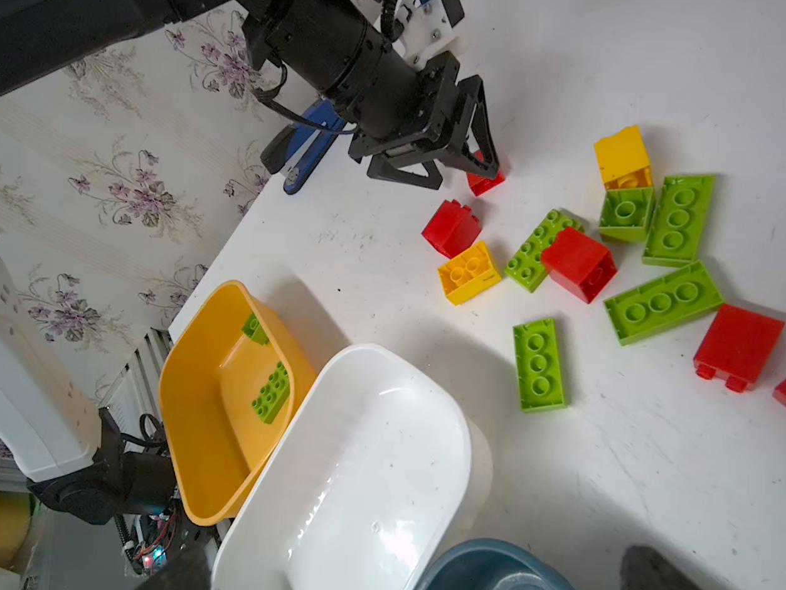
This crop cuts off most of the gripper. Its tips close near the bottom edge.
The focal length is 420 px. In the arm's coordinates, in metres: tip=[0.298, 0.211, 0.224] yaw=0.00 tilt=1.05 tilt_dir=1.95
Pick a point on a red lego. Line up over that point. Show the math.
Red lego: at (741, 337)
Spot straight below the gripper: (600, 557)
Error right in the picture ≈ 0.102 m
Error up in the picture ≈ 0.107 m
Picture right, in the arm's axes = (cos(yaw), sin(yaw)) = (cos(0.00), sin(0.00)) = (1.000, 0.000)
Picture up, in the arm's axes = (-sin(yaw), cos(yaw)) = (0.000, 1.000)
Move = error right * picture right + error up * picture up = 0.102 * (1.000, 0.000) + 0.107 * (0.000, 1.000) = (0.102, 0.107) m
Goal = tip + move = (0.298, 0.211) + (0.102, 0.107) = (0.400, 0.318) m
Distance to move = sqrt(0.102^2 + 0.107^2) = 0.148 m
Already lined up (within 0.02 m)? 0.148 >= 0.02, so no
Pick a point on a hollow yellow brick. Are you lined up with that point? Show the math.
Hollow yellow brick: at (469, 272)
Spot straight below the gripper: (600, 557)
Error right in the picture ≈ -0.063 m
Error up in the picture ≈ 0.207 m
Picture right, in the arm's axes = (cos(yaw), sin(yaw)) = (cos(0.00), sin(0.00)) = (1.000, 0.000)
Picture up, in the arm's axes = (-sin(yaw), cos(yaw)) = (0.000, 1.000)
Move = error right * picture right + error up * picture up = -0.063 * (1.000, 0.000) + 0.207 * (0.000, 1.000) = (-0.063, 0.207) m
Goal = tip + move = (0.298, 0.211) + (-0.063, 0.207) = (0.235, 0.418) m
Distance to move = sqrt((-0.063)^2 + 0.207^2) = 0.216 m
Lined up (within 0.02 m)? 0.216 >= 0.02, so no
